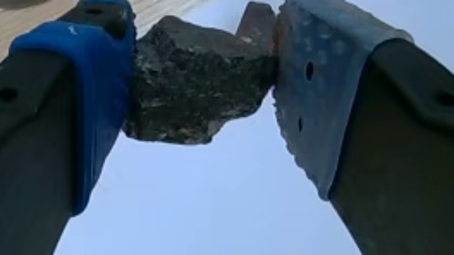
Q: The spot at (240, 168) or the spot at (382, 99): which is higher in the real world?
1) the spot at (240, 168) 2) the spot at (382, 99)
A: 2
